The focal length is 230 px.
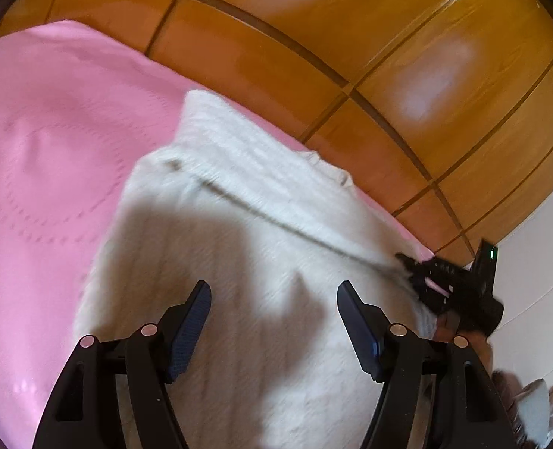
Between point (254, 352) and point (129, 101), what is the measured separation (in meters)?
0.267

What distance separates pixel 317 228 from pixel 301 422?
159 mm

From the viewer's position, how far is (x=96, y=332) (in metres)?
0.077

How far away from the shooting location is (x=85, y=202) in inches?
4.33

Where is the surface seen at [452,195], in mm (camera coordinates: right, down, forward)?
(545, -91, 562)

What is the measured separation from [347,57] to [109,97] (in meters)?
0.386

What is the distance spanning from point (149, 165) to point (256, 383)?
15.8 centimetres

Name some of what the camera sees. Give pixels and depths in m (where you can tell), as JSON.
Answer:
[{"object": "pink bedspread", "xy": [44, 157]}, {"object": "white wall", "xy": [537, 284]}, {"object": "cream knitted sweater", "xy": [261, 239], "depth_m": 0.175}]

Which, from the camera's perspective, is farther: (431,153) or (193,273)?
(431,153)

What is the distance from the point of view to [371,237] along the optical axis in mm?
262

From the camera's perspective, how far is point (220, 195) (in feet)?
0.570

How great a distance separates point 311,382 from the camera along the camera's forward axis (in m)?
0.123

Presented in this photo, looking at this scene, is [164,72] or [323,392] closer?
[323,392]

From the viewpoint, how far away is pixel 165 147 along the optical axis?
0.148m

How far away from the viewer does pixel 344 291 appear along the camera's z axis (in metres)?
0.107

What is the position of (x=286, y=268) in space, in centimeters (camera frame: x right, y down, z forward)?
(0.7, 3.3, 17.2)

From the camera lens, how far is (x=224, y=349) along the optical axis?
0.364 feet

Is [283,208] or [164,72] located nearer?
[283,208]
